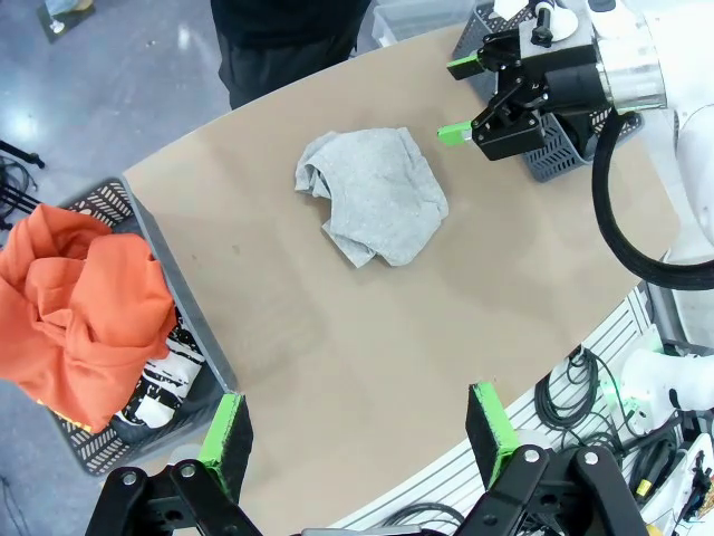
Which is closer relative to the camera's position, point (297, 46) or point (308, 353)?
point (308, 353)

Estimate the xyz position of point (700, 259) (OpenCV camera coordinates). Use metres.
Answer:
(1.622, -0.043, 1.402)

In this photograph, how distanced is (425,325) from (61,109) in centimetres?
176.5

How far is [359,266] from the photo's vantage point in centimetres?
52.7

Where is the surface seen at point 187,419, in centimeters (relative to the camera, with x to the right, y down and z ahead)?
(-22.0, 19.7, 47.3)

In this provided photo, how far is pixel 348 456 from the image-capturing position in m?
0.522

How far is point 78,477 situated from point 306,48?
1670 mm

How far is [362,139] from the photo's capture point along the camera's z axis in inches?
20.48

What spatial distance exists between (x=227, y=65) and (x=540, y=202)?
0.684m

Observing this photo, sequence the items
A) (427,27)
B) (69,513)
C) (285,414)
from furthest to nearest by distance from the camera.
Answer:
1. (427,27)
2. (69,513)
3. (285,414)

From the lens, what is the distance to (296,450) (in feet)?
1.677

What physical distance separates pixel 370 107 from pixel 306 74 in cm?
26.1

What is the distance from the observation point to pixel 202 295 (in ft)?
1.694

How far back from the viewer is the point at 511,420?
71.7 cm

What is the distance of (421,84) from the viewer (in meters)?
0.607

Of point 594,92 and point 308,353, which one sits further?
point 308,353

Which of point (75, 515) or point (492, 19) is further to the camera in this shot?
point (75, 515)

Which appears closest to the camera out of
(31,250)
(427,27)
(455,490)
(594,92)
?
(594,92)

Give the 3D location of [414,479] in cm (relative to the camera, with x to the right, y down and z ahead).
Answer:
(10.9, 39.0, 67.3)

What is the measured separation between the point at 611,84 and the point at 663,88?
4.4 cm

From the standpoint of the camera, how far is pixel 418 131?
23.44 inches

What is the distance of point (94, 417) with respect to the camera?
358mm

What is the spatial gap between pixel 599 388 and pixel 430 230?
0.581 meters
